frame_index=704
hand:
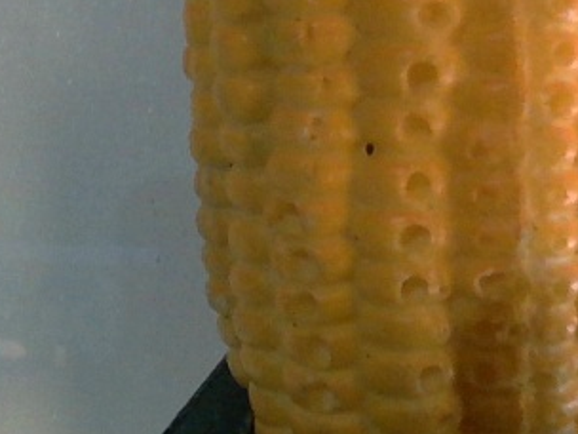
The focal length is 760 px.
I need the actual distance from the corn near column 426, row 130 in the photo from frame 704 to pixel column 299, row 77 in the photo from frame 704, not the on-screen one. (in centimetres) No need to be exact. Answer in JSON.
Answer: {"result_cm": 1}
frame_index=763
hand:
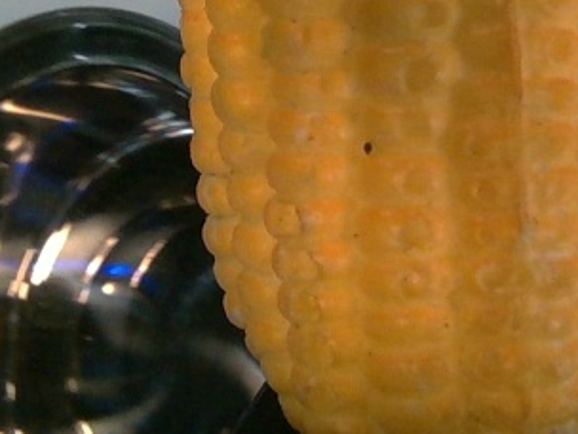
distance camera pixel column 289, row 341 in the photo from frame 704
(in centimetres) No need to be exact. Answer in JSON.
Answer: {"result_cm": 7}
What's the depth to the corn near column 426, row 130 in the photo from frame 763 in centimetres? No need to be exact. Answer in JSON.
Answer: {"result_cm": 6}
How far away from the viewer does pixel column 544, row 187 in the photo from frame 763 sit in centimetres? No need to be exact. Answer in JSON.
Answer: {"result_cm": 6}
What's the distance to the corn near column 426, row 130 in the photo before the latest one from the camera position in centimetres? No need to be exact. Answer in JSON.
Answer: {"result_cm": 6}
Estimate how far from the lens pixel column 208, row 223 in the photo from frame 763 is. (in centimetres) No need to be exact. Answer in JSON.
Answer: {"result_cm": 7}
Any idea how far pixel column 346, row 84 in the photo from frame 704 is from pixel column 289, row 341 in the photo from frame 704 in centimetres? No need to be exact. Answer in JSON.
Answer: {"result_cm": 2}
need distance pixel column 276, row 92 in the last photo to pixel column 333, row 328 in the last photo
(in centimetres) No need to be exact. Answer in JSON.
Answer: {"result_cm": 2}
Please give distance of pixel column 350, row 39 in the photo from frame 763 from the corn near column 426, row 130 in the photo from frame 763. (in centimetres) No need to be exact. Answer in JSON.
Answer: {"result_cm": 1}
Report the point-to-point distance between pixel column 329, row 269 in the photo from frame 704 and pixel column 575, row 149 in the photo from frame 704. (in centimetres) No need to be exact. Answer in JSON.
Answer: {"result_cm": 2}
